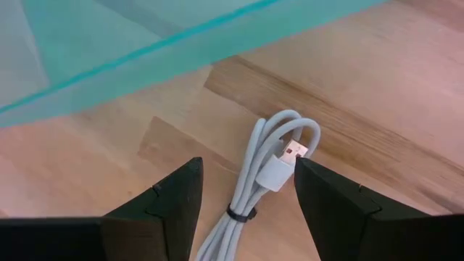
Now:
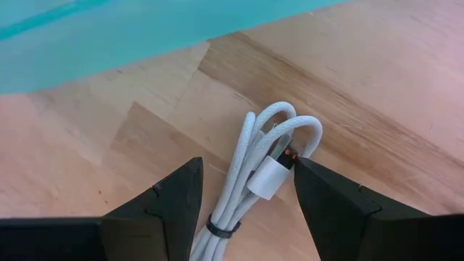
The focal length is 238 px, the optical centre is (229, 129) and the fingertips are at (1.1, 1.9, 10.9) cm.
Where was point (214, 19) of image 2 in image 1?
[215, 46]
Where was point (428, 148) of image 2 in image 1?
[401, 141]
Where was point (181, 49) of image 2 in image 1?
[189, 71]
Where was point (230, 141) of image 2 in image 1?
[235, 145]
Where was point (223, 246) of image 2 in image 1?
[239, 229]
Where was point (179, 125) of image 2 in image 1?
[192, 133]
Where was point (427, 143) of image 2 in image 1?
[399, 137]
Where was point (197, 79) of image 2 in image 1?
[204, 94]
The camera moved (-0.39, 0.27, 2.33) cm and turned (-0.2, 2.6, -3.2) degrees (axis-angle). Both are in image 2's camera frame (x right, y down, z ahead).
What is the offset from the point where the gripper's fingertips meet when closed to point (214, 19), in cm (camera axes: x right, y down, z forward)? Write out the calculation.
Same point in image 1: (215, 46)
Lens distortion: small
With the camera's turn undone = (215, 46) rotated by (0.2, -2.6, 3.2) degrees = (209, 44)
Parallax in y = 44 − 19 = 25 px
Pixels from centre = 44 − 129 = -85 px
Depth = (focal length × move down − pixels from centre × move ahead) / parallax = (238 × 0.27 − (-85) × 2.33) / 25 = (64.26 − (-198.05)) / 25 = 262.31 / 25 = 10.5 cm
Right of the camera = (x − centre x) × depth / focal length = (214 − 229) × 10.5 / 238 = -0.7 cm
Down from the camera = (y − centre y) × depth / focal length = (19 − 129) × 10.5 / 238 = -4.9 cm
From the fingertips = (right, down, depth) − fingertips = (-0.7, -4.9, 10.5) − (1.1, 1.9, 10.9) = (-1.8, -6.8, -0.4) cm
Between the fingers? no
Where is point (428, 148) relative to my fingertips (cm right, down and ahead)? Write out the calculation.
Same point in image 1: (401, 141)
Lens distortion: small
With the camera's turn undone = (401, 141) rotated by (0.2, -2.6, 3.2) degrees = (384, 149)
Parallax in x = 384 − 428 = -44 px
Pixels from centre = 384 − 229 = 155 px
Depth = (focal length × move right − pixels from centre × move ahead) / parallax = (238 × (-0.39) − 155 × 2.33) / (-44) = (-92.82 − 361.15) / (-44) = -453.97 / (-44) = 10.3 cm
Right of the camera = (x − centre x) × depth / focal length = (428 − 229) × 10.3 / 238 = 8.6 cm
Down from the camera = (y − centre y) × depth / focal length = (148 − 129) × 10.3 / 238 = 0.8 cm
From the fingertips = (right, down, depth) − fingertips = (8.6, 0.8, 10.3) − (1.1, 1.9, 10.9) = (7.5, -1.1, -0.6) cm
Between the fingers? no
